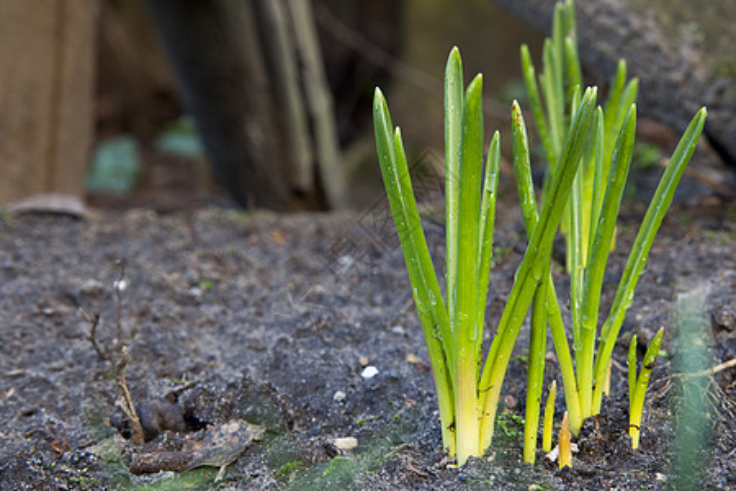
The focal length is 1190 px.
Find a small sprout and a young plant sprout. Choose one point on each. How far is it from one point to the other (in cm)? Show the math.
Small sprout: at (640, 385), depth: about 42.6 cm
Young plant sprout: at (471, 254), depth: about 40.3 cm
Offset across the image: about 7.8 cm
Depth offset = 42.6 - 40.3 = 2.3 cm
Total distance = sqrt(offset across the image^2 + depth offset^2) = sqrt(7.8^2 + 2.3^2) = 8.1 cm
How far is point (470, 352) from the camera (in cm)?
41.4
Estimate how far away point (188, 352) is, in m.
0.547
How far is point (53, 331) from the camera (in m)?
0.563
